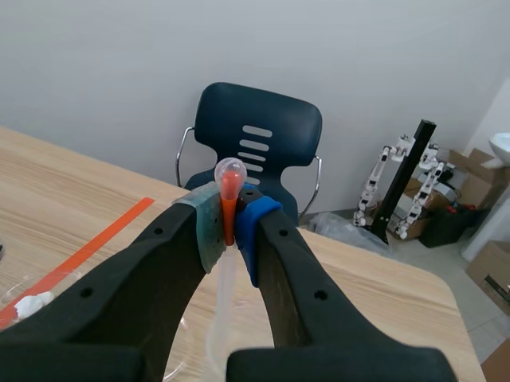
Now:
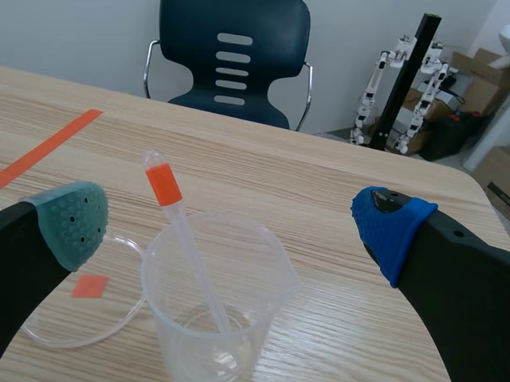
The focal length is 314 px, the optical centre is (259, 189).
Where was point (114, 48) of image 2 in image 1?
[154, 127]
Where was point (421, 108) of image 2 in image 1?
[420, 198]
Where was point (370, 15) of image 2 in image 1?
[375, 116]
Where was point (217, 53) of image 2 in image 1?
[241, 141]
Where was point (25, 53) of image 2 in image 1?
[82, 127]
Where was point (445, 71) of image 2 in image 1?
[440, 168]
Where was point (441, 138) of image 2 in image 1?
[439, 226]
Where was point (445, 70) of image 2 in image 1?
[440, 168]
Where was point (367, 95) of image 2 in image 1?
[370, 182]
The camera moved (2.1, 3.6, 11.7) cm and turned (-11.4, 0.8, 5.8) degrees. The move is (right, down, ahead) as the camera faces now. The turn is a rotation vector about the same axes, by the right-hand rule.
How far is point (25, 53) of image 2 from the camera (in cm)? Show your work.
Same point in image 1: (82, 127)
Lens distortion: too large to triangulate
Estimated depth: about 91.6 cm
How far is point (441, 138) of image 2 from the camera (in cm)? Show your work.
Same point in image 1: (439, 226)
Lens distortion: small
Corrected for the turn = (439, 226) rotated by (11.4, -0.8, -5.8) degrees = (433, 145)
Shift in x = 433 - 441 = -8 px, too small to triangulate
Estimated depth: about 178.6 cm
